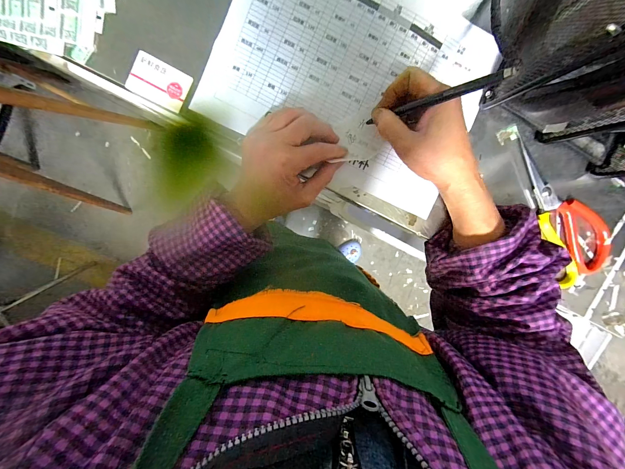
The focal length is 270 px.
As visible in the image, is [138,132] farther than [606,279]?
Yes

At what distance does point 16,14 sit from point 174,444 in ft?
1.389

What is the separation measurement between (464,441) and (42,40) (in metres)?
0.521

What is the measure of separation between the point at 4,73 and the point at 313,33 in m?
1.330

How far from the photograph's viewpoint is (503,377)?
230mm

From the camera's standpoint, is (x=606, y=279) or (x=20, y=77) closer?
(x=606, y=279)

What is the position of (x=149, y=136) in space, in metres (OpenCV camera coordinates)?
(-0.734, -0.441, 1.192)

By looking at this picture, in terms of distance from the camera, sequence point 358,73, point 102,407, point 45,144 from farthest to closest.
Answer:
point 45,144, point 358,73, point 102,407

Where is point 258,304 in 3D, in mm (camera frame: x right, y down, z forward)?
(-51, 65, 249)

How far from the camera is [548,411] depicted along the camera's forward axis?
20.4 centimetres

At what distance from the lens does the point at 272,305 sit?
0.248 m

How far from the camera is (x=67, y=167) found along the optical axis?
1111mm

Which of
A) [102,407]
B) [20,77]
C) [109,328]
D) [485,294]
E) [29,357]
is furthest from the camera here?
[20,77]

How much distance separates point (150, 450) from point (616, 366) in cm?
269.9

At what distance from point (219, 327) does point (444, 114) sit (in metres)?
0.271

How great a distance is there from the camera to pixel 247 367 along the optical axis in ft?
0.609

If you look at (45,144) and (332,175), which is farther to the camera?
(45,144)

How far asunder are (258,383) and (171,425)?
5.2 cm

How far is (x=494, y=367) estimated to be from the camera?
240 millimetres

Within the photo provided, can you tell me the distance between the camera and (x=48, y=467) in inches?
5.25

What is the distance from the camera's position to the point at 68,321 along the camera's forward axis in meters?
0.228

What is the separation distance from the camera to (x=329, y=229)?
1.289 metres

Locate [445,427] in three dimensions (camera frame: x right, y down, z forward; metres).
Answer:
(0.093, 0.135, 0.187)
